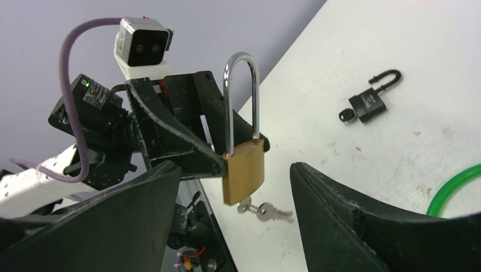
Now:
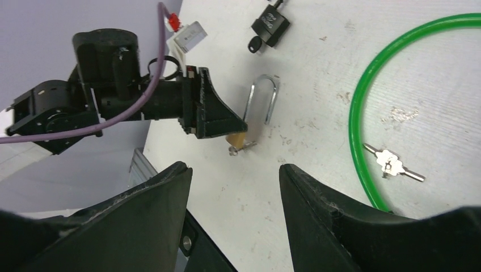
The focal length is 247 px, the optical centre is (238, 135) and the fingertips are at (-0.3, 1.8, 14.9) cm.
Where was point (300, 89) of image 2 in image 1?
[380, 168]
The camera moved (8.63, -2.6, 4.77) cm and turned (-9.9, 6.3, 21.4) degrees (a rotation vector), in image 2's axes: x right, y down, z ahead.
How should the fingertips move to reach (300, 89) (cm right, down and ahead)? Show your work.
In image 1: (380, 168)
Lens distortion: small
With the camera's turn undone = (380, 168) rotated by (9.9, -6.3, -21.4) degrees = (342, 79)
Parallax in x = 342 - 300 = 42 px
Pixels from centre = 342 - 238 = 104 px
Depth = (focal length * move right - pixels from centre * move ahead) / parallax = (247 * 8.63 - 104 * 4.77) / 42 = (2131.61 - 496.08) / 42 = 1635.53 / 42 = 38.9 cm
Right of the camera = (x - centre x) * depth / focal length = (300 - 238) * 38.9 / 247 = 9.8 cm
Down from the camera = (y - centre y) * depth / focal length = (89 - 135) * 38.9 / 247 = -7.2 cm
Offset = (right, down, depth) - fingertips = (9.8, -7.2, 38.9) - (-0.3, 1.8, 14.9) = (10.1, -9.0, 24.0) cm
Between the fingers? no
